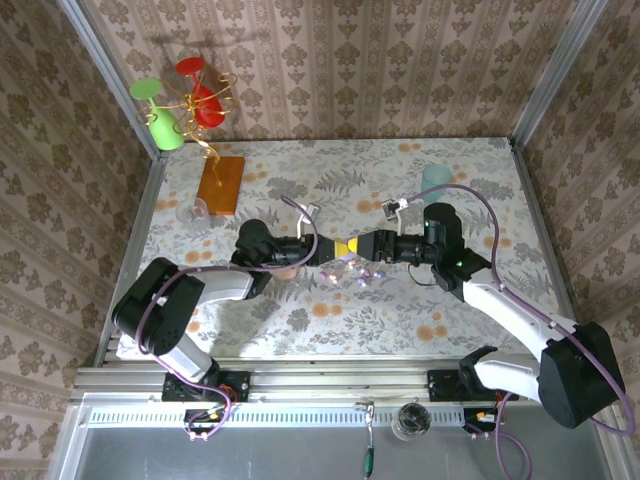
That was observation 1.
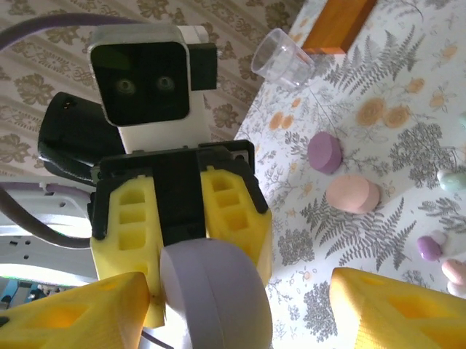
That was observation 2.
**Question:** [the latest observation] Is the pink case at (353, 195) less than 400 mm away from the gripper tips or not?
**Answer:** yep

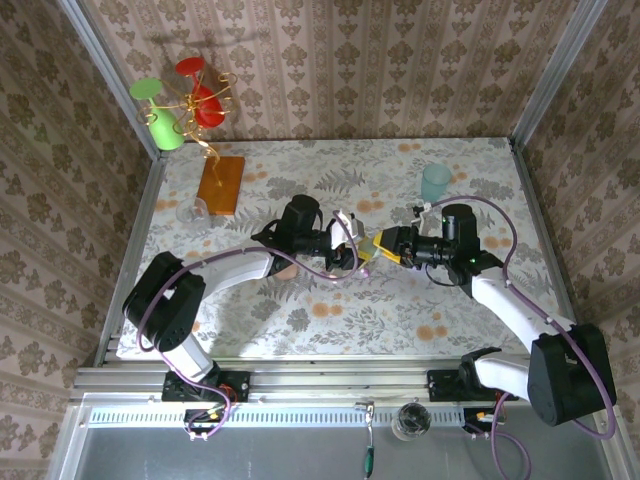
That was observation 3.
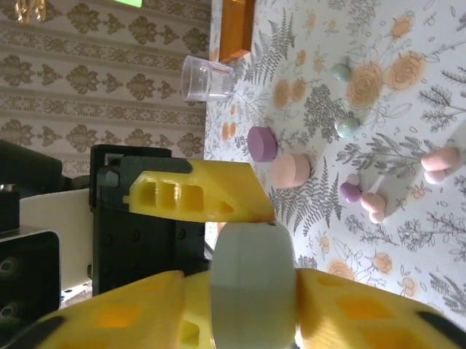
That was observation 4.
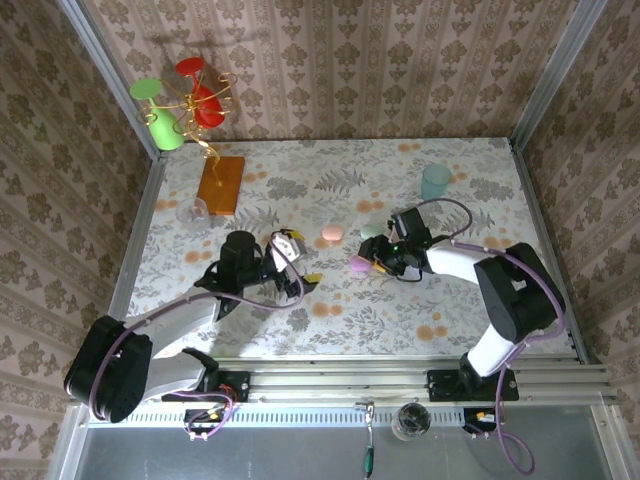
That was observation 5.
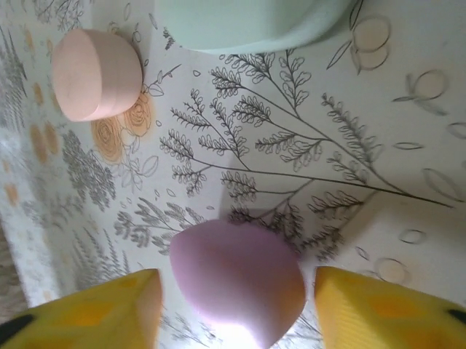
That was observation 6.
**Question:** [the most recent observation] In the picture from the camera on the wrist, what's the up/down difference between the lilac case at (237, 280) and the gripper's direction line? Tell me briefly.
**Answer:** About 5 mm up.

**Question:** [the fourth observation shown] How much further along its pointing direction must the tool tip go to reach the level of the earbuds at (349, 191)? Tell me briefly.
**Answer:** Close to 163 mm.

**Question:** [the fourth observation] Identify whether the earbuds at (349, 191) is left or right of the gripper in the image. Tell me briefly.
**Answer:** It's right for the earbuds at (349, 191).

